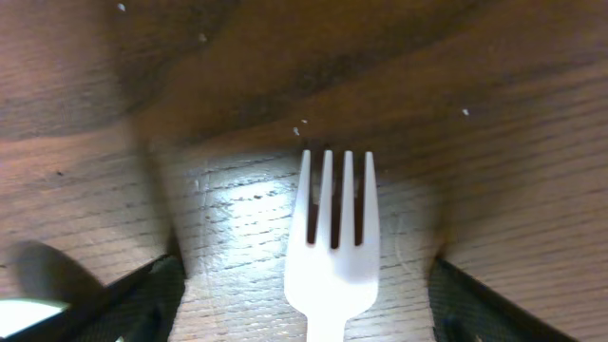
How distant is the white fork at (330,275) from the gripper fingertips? 1.4 centimeters.
